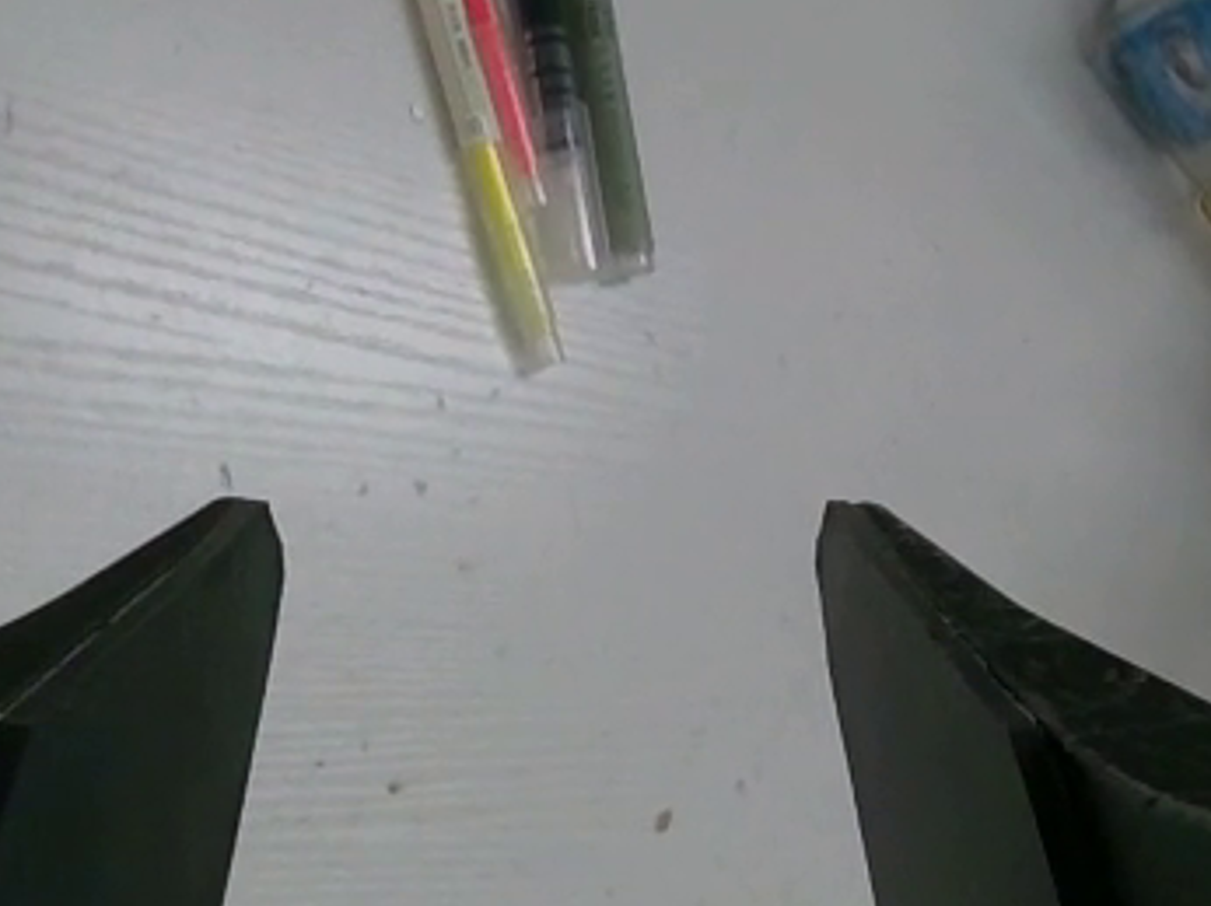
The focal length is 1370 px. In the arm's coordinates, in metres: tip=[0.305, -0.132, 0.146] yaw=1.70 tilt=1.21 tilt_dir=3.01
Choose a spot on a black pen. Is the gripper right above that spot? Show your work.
Black pen: at (568, 152)
Where the gripper would land: (158, 610)
Gap right in the picture ≈ 0.088 m
Gap up in the picture ≈ 0.113 m
Picture right, in the arm's axes = (cos(yaw), sin(yaw)) = (cos(1.70), sin(1.70)) = (-0.129, 0.992)
Picture up, in the arm's axes = (-sin(yaw), cos(yaw)) = (-0.992, -0.129)
Move = gap right · picture right + gap up · picture up = 0.088 · (-0.129, 0.992) + 0.113 · (-0.992, -0.129) = (-0.123, 0.073) m
New position = tip + move = (0.305, -0.132) + (-0.123, 0.073) = (0.182, -0.059) m
Distance to move = √((-0.123)² + 0.073²) = 0.143 m
Lined up (within 0.02 m)? 0.143 ≥ 0.02, so no
